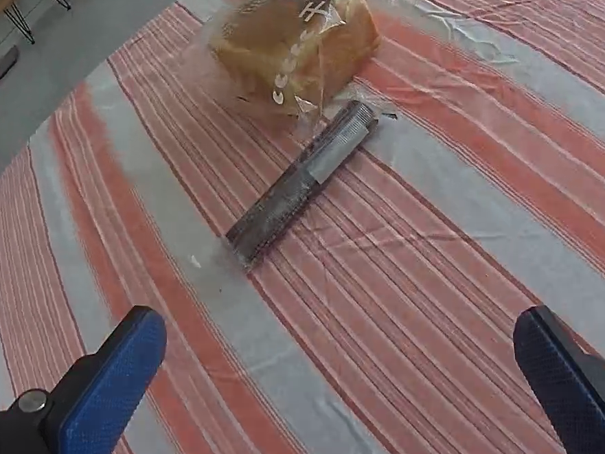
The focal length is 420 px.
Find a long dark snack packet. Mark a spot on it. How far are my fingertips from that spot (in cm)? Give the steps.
Where the fingertips would meet: pixel (336, 298), depth ≈ 13.1 cm
Long dark snack packet: pixel (303, 184), depth ≈ 19.3 cm
Ahead = object depth − fingertip depth = 19.3 − 13.1 = 6.2 cm
Right of the fingertips ≈ -1.5 cm
Down from the fingertips ≈ -3.7 cm
Straight-line distance = √(ahead² + right² + down²) = √(6.2² + (-1.5)² + (-3.7)²) = 7.4 cm
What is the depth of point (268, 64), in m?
0.193
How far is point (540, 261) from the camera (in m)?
0.160
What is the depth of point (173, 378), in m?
0.179
